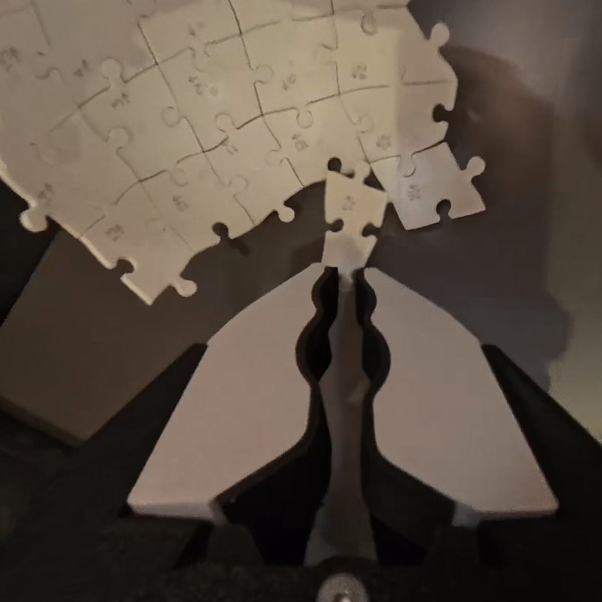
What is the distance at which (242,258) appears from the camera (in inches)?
7.02

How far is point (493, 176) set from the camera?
0.135 m

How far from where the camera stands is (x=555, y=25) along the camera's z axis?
0.127 metres

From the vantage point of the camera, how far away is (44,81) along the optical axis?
4.46 inches

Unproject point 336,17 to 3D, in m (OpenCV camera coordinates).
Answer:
(0.012, -0.084, 0.128)

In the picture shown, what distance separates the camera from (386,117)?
14.1 centimetres

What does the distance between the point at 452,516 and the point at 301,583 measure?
2.4 centimetres

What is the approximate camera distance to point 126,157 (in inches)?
5.27

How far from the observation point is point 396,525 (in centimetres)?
7.1

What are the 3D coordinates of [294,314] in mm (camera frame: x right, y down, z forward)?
(0, 3, 104)

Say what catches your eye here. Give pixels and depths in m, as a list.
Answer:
- curved assembled shell [191,94]: 0.137 m

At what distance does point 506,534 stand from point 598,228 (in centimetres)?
10.5

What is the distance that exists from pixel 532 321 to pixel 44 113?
14.8 cm

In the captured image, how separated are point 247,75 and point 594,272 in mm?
123

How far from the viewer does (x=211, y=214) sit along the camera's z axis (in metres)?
0.151
